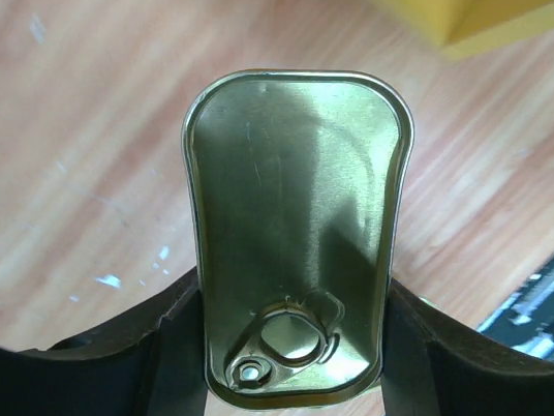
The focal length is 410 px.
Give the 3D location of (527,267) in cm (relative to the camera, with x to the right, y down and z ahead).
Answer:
(18.6, 4.4, 28.6)

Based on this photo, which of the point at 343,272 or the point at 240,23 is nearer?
the point at 343,272

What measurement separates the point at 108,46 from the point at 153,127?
0.175ft

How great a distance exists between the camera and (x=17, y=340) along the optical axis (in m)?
0.287

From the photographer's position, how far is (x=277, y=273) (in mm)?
110

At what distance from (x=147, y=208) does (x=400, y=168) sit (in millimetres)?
205

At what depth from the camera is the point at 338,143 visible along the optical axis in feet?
0.321

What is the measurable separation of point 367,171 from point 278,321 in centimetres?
4.8

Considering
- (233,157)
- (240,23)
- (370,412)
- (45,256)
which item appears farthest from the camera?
(370,412)

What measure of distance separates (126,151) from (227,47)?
0.299 ft

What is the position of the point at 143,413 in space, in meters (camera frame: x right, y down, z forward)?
(-0.024, 0.036, 0.071)

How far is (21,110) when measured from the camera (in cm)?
25.6

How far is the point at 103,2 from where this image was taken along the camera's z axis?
0.804 feet

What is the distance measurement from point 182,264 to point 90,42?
0.148m

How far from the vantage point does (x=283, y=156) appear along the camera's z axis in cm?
9.9

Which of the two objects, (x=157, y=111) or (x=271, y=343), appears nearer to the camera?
(x=271, y=343)

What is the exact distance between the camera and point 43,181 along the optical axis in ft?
0.871

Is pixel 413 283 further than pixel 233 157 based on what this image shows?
Yes

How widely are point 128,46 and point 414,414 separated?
24.8 centimetres

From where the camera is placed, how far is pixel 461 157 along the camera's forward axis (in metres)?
0.268

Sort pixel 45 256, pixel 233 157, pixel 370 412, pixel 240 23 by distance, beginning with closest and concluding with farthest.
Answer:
pixel 233 157, pixel 240 23, pixel 45 256, pixel 370 412

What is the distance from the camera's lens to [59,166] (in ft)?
0.865

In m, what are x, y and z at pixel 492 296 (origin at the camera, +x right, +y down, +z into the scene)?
(0.162, 0.066, 0.290)
